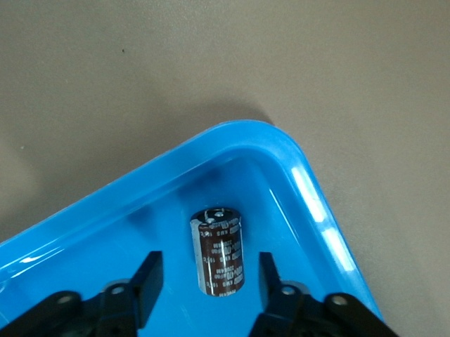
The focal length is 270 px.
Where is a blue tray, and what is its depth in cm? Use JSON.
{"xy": [242, 165], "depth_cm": 17.0}
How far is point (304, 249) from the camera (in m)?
0.18
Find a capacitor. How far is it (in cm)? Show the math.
Location: (214, 226)
Edges: (215, 208), (220, 295)
Span in the image = sqrt((220 - 215)**2 + (295 - 208)**2) = 87 px
True span ~ 5.2 cm
Distance = focal length * true span / span in the image = 270 * 5.2 / 87 = 16.1 cm
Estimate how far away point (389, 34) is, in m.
0.15
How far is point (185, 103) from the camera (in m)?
0.17
